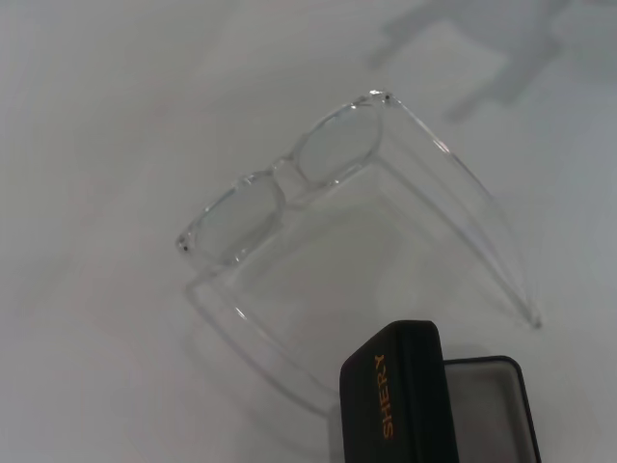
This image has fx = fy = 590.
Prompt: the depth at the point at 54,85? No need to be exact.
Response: 487 mm

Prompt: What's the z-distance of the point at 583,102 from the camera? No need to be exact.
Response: 353 mm

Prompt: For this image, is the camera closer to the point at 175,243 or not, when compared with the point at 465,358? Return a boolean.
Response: false

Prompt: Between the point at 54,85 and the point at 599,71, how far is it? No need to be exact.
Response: 405 mm

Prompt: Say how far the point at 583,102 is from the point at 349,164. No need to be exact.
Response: 143 mm

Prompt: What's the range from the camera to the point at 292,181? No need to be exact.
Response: 380 mm

